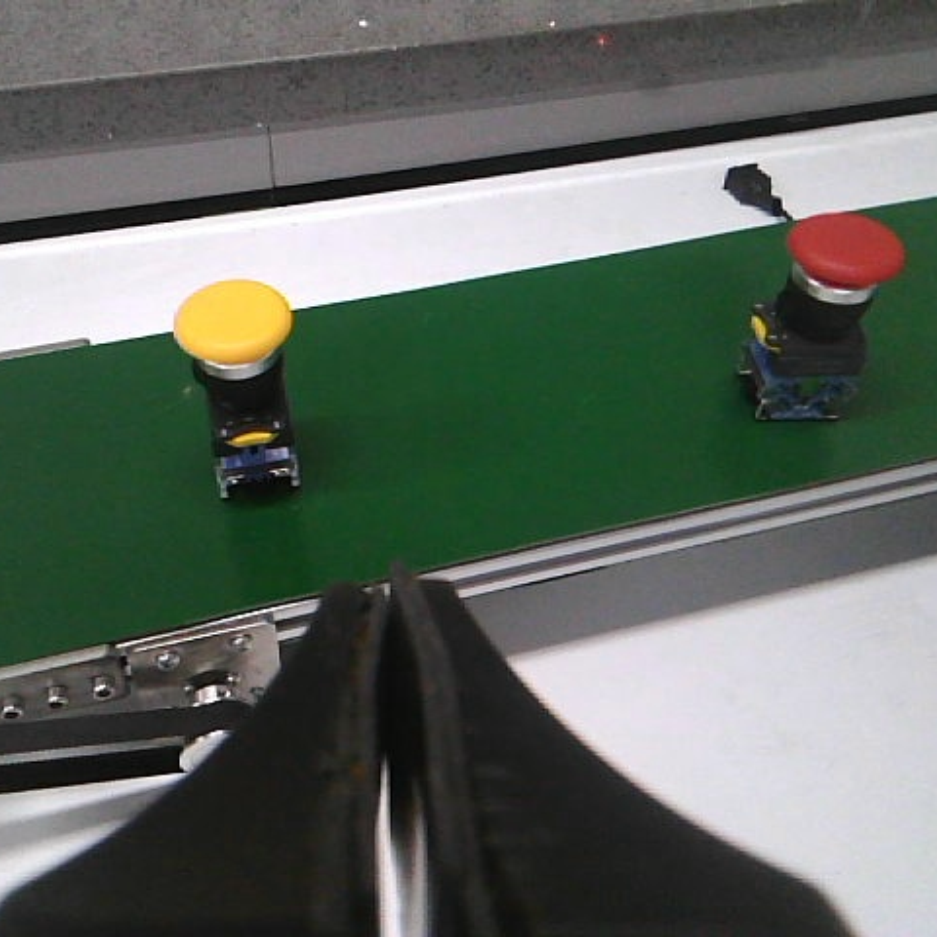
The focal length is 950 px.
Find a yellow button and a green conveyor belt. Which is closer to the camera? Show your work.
Yellow button: at (235, 321), depth ≈ 28.9 cm
Green conveyor belt: at (500, 414), depth ≈ 38.0 cm
Comparison: 28.9 < 38.0
Closer to the camera: yellow button
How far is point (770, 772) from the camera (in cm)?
35.0
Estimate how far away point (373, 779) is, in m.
0.08
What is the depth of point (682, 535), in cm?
35.2
